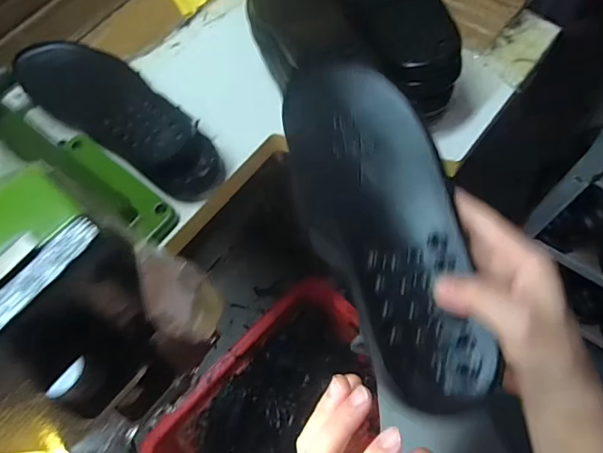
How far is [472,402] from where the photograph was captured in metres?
0.269

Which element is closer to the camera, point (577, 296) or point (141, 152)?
point (141, 152)

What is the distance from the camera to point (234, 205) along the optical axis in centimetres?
125.0

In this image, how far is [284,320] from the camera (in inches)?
44.85

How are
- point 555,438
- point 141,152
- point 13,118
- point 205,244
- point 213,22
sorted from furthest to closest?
point 205,244
point 213,22
point 141,152
point 13,118
point 555,438

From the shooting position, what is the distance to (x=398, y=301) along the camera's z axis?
0.298 metres

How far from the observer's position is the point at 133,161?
0.524 m

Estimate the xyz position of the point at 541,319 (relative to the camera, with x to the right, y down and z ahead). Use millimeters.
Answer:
(136, 52, 253)

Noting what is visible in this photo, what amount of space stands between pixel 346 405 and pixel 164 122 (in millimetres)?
399

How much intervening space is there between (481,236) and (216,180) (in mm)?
329

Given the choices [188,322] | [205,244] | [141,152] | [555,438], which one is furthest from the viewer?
[205,244]

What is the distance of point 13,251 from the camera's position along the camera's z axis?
0.374 ft

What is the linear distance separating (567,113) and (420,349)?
1577 mm

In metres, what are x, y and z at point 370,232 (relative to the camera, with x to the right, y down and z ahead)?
(0.048, 0.004, 0.314)

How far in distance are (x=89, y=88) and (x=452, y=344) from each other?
494 mm

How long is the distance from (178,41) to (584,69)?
4.657 ft

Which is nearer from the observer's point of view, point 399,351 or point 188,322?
point 188,322

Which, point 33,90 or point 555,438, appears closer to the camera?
point 555,438

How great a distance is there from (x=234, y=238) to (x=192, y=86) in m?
0.651

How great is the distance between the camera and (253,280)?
130.3cm

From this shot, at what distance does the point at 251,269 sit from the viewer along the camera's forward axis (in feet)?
4.232

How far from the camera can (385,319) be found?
0.293 m

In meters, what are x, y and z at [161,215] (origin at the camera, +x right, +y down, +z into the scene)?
(-0.158, -0.012, 0.506)
